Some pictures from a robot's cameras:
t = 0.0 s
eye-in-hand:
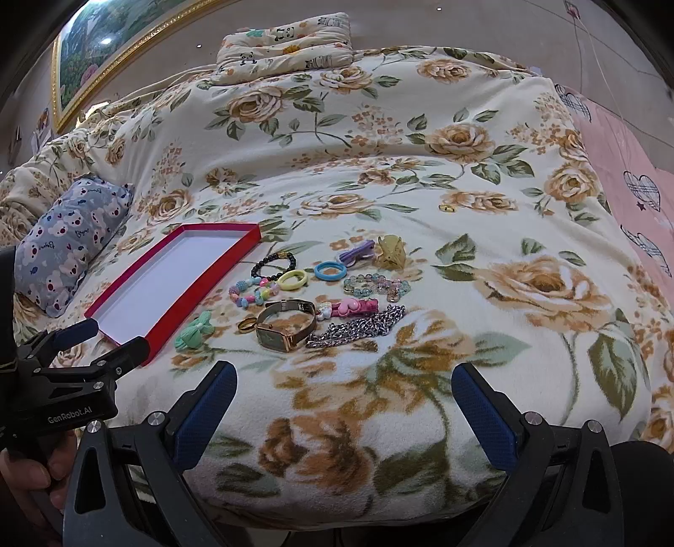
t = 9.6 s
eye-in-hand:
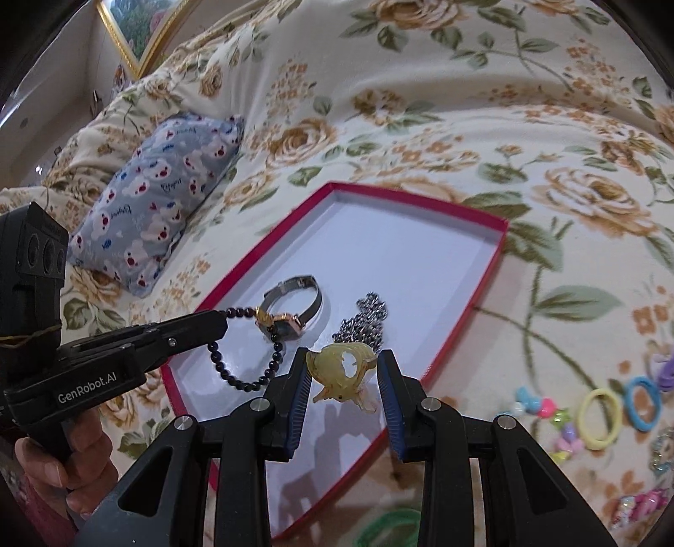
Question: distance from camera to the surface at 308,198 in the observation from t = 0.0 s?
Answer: Estimated at 513 mm.

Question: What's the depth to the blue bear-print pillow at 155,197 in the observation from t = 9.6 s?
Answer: 469 mm from the camera.

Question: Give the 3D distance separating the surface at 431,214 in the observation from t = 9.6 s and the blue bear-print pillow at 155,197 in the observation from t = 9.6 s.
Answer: Roughly 595 mm in a straight line.

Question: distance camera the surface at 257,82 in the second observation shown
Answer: About 475 mm from the camera.

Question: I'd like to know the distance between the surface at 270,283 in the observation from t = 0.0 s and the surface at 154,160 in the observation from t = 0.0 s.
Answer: They're about 742 mm apart.

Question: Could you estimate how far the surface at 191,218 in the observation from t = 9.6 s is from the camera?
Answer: Its depth is about 590 mm.

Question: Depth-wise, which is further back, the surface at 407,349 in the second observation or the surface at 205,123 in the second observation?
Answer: The farther one is the surface at 205,123 in the second observation.

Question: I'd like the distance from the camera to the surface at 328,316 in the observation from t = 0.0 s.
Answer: 248 mm.

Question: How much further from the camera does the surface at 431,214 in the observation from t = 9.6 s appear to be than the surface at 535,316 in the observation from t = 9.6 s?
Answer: I'd say 85 mm.

